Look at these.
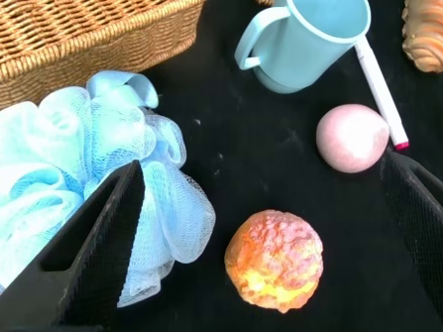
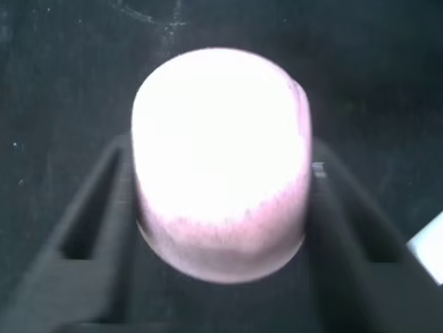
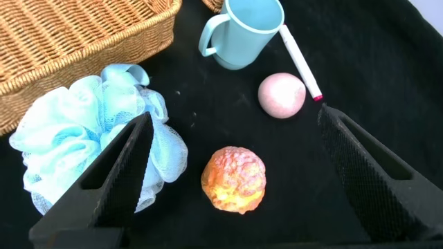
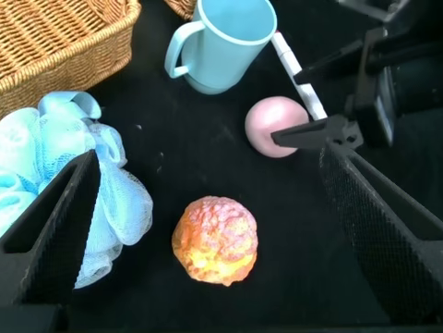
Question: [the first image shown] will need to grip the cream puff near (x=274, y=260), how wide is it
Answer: approx. 2.9 inches

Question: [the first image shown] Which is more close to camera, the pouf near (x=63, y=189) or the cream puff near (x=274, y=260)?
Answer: the pouf

